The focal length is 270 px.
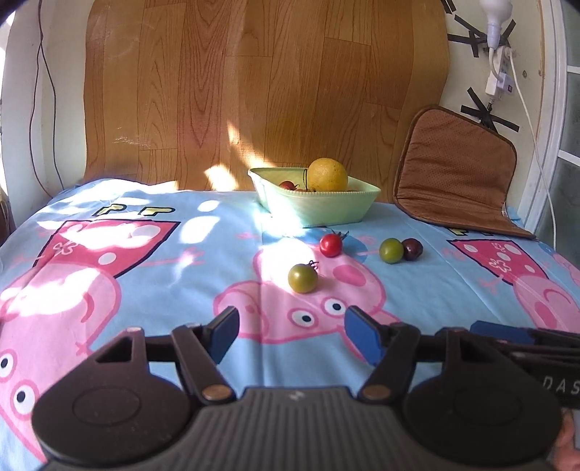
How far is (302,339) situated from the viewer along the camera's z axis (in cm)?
19.1

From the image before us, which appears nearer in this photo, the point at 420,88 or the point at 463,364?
the point at 463,364

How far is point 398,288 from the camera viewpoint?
0.259 meters

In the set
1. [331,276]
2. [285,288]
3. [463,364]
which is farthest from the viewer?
[331,276]

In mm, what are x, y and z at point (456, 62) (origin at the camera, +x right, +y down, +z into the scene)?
(363, -422, 422)

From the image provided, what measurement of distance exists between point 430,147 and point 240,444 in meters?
0.608

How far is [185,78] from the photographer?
40.8 centimetres

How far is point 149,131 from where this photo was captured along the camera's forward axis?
0.452 metres

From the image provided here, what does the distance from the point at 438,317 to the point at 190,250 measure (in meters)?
0.262

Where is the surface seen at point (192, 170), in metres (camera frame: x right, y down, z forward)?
(-0.210, -0.159, 0.499)

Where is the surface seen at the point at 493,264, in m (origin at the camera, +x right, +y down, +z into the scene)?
(0.295, 0.023, 0.326)

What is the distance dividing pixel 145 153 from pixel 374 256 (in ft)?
1.586

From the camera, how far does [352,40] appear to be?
384mm

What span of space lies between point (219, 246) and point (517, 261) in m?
0.462

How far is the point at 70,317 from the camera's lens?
16.4cm

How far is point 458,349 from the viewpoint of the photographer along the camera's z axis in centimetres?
7.3

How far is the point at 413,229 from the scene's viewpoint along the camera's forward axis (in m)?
0.411

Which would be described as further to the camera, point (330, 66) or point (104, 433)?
point (330, 66)

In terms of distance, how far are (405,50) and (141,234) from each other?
557 millimetres

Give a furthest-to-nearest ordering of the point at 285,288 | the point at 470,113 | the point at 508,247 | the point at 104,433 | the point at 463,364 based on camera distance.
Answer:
the point at 470,113, the point at 508,247, the point at 285,288, the point at 463,364, the point at 104,433

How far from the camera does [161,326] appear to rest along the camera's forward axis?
181 millimetres

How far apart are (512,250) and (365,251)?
32.4cm

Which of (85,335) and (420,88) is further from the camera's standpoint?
(420,88)
